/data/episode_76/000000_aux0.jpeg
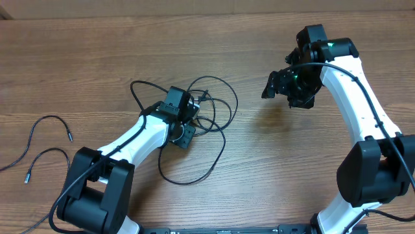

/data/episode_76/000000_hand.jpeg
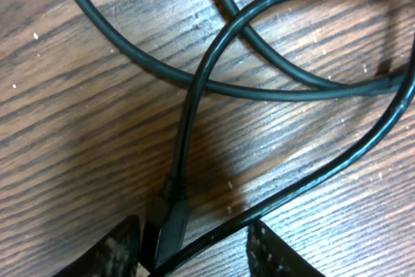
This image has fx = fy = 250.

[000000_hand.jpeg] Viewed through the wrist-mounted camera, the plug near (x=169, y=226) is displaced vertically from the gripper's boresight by 5 millimetres up.
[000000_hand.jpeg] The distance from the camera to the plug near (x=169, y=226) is 90 millimetres.
